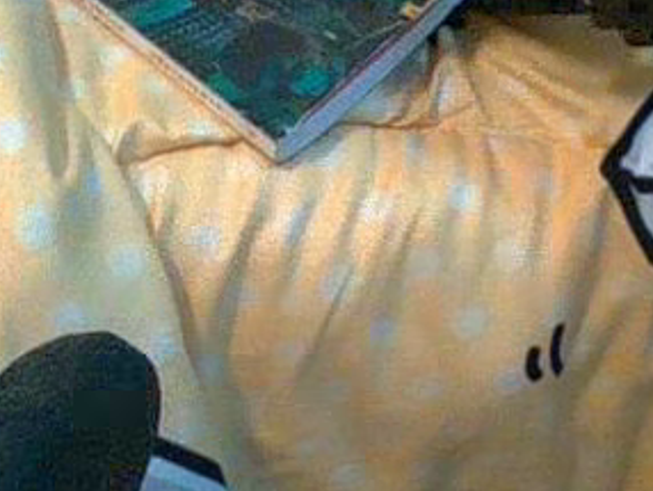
Tell me whether the point at (405, 291) is closer to the camera than the point at (90, 476). Return JSON.
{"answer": false}

How far from the camera would you say the point at (78, 147) is in mm? Return JSON.
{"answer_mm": 291}

How far off is the point at (119, 199) from whoever took this picture in mm? Return JSON.
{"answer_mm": 287}

In this image, is the point at (140, 172) over 600 millimetres away from the camera? Return JSON.
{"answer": false}

Guess how far the point at (190, 243) is from the lens. Give it in mm. Return JSON.
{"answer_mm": 293}

At what distance from the camera does the point at (33, 243) appear in mm? Return JSON.
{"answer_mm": 271}

Straight-line distance, the point at (119, 199) to the point at (405, 291) in mm? Return JSON.
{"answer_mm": 94}

